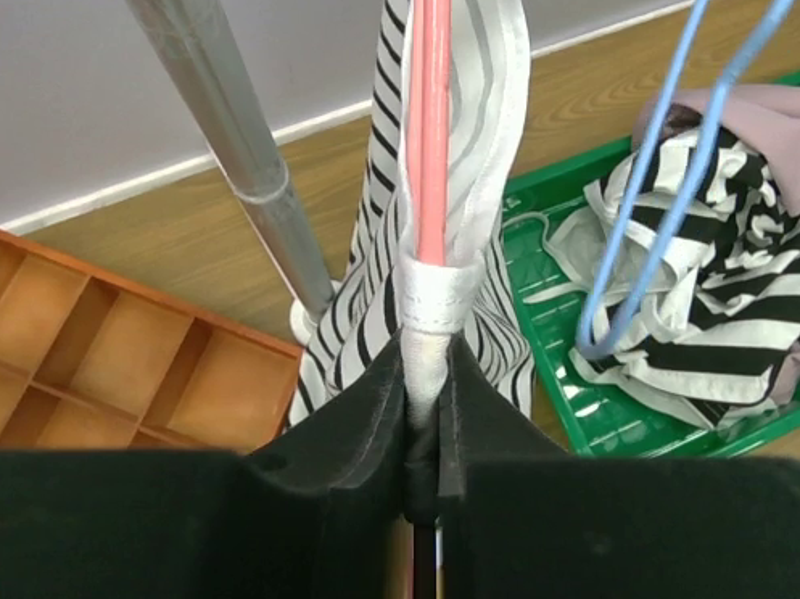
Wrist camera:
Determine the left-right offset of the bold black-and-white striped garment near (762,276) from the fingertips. From here, 221 mm right.
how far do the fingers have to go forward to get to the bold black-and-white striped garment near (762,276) About 195 mm, forward only.
